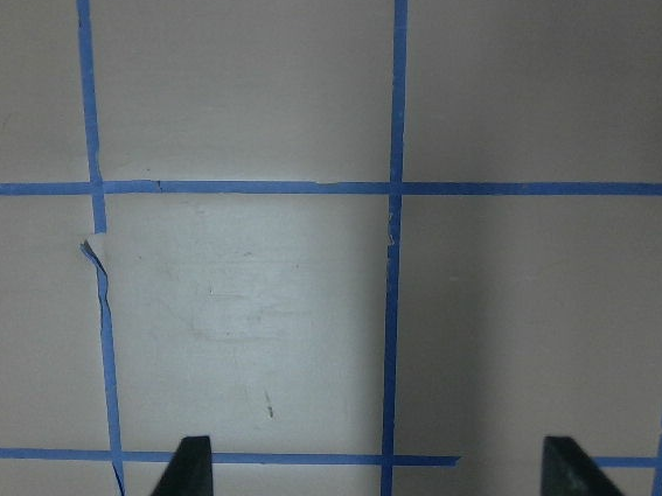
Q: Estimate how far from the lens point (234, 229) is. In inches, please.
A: 17.5 in
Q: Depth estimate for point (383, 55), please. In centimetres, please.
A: 41.5 cm
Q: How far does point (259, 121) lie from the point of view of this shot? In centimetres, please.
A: 42.7 cm
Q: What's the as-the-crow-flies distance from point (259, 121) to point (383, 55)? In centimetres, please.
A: 10.8 cm
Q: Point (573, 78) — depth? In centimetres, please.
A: 41.7 cm
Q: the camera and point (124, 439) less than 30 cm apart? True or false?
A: false
